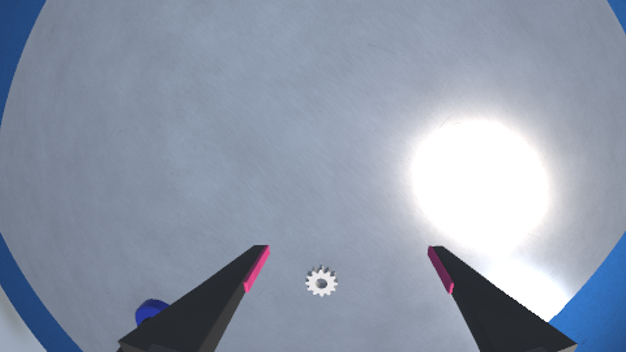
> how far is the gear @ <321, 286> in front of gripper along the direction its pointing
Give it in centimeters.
approx. 10.5 centimeters
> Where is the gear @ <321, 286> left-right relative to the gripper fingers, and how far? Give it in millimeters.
27 millimeters left
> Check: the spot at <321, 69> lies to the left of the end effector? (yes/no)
yes
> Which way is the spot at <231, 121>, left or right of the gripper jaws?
left
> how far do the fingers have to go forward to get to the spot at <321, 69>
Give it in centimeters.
approx. 11.5 centimeters
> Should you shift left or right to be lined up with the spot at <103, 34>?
left
